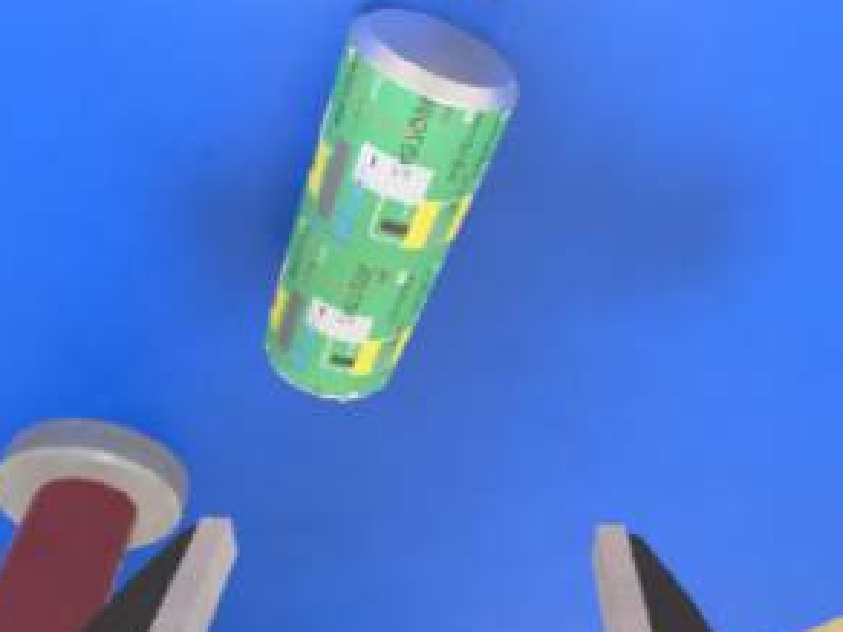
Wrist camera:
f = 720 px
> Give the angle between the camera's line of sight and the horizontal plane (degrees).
~49°
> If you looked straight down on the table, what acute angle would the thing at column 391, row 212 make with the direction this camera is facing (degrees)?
~19°
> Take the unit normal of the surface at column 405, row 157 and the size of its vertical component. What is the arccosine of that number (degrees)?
~6°
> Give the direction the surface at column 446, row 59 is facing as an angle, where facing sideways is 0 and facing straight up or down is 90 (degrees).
~0°
